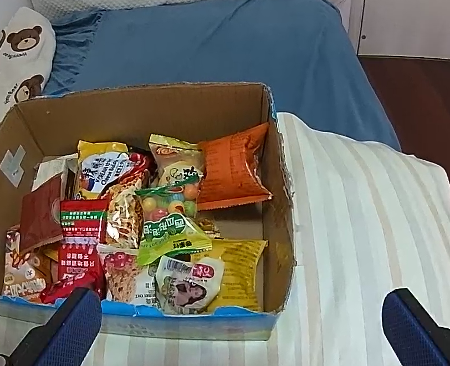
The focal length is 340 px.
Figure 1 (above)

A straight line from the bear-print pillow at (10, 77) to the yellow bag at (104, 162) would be 114.1cm long.
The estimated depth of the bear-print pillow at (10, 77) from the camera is 118.0cm.
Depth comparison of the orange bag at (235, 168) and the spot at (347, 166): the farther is the spot at (347, 166).
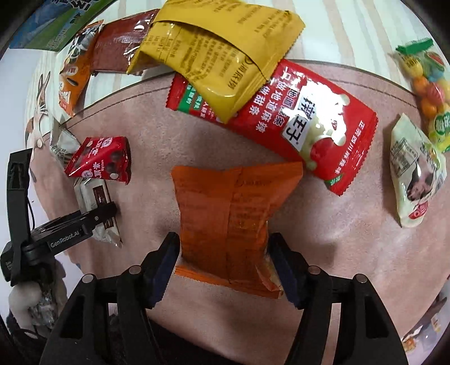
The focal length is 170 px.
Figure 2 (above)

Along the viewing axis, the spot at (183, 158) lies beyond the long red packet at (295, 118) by 2.9cm.
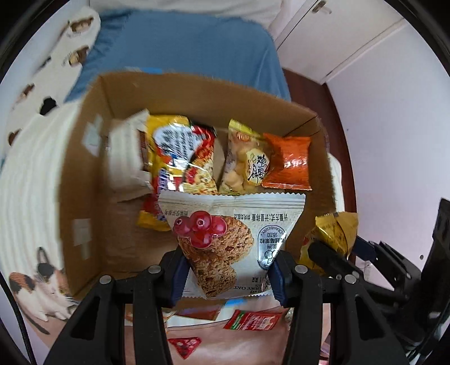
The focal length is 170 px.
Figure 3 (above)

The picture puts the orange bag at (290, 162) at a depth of 25.0cm.
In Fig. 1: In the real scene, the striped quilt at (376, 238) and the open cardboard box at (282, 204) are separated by 14.5cm, point to point.
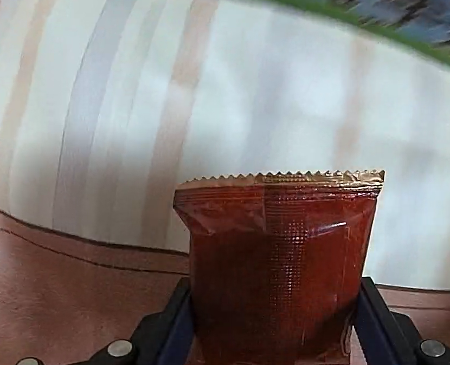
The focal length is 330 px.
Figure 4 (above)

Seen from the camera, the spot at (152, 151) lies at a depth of 17.5cm.
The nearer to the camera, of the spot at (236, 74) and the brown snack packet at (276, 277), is the brown snack packet at (276, 277).
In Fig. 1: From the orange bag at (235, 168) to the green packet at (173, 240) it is 9.5cm.
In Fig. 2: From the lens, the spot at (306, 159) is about 8.1cm away.
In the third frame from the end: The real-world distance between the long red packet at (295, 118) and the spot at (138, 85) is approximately 10.9cm.
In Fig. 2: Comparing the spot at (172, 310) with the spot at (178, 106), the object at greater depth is the spot at (172, 310).
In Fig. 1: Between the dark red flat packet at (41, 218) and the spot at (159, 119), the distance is 18.6cm.
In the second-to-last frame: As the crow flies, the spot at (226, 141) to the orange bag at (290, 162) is 11.0cm.
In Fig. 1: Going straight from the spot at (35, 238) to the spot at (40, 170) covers 11.7cm.
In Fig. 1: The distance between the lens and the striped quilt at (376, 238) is 36.7cm.
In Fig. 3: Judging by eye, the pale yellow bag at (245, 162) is 25.9cm from the camera.
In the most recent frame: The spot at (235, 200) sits 8.8cm from the camera.
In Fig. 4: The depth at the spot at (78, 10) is 17.2cm.
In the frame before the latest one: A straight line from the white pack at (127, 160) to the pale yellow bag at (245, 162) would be 17.0cm long.
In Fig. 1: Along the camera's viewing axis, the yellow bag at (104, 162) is 42.3cm out.
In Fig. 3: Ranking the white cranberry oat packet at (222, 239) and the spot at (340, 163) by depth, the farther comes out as the spot at (340, 163).
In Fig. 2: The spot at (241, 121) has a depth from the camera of 8.4cm.
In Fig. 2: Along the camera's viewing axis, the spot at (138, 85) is 9.9cm out.
